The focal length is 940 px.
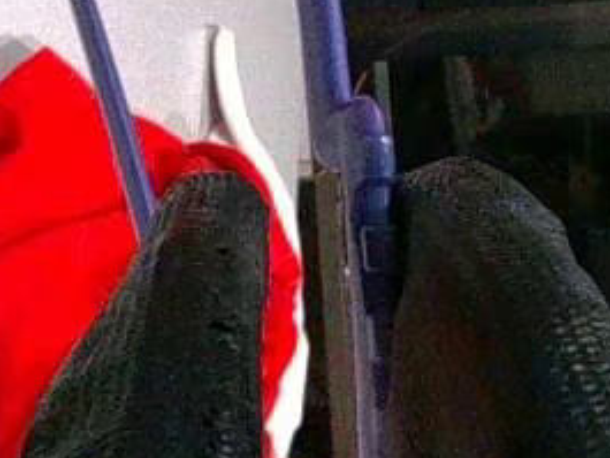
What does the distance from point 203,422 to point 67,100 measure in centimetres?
27.3

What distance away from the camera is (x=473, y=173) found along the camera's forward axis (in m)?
0.093

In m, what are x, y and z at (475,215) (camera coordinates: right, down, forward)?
(0.015, -0.001, 0.085)

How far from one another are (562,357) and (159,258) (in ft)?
0.112

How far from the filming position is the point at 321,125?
10.3 cm

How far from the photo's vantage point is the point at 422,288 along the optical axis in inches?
3.40

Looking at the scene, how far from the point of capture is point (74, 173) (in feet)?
1.027

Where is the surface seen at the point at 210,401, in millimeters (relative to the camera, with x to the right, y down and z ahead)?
(-7, 12, 67)

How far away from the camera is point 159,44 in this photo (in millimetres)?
491

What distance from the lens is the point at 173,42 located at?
514mm

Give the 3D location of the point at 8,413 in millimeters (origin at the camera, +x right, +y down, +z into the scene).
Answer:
(-89, 54, 284)

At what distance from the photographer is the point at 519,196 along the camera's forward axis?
8.9cm

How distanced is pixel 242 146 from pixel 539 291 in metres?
0.539

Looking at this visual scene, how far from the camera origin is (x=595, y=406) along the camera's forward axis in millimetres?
64

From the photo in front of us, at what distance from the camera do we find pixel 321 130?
0.339 ft
